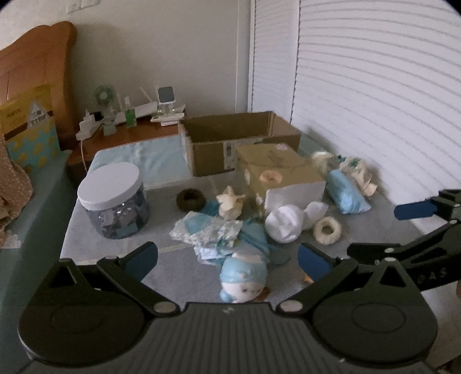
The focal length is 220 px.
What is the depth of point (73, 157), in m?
0.617
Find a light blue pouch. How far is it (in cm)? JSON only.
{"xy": [346, 196], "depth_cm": 29.8}
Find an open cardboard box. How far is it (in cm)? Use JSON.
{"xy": [239, 141], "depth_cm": 37.0}
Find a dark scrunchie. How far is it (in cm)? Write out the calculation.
Position in the image: (190, 198)
Edge pixels: (176, 201), (205, 198)
Size in the image = sqrt((205 - 176)^2 + (201 - 198)^2) = 29 px
Physical size: about 4.5 cm
Distance = focal length * physical size / size in the image = 220 * 4.5 / 29 = 34.1 cm
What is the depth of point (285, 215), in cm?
26.1
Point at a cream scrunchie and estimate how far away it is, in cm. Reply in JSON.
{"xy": [327, 230], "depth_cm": 28.3}
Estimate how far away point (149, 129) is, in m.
0.761
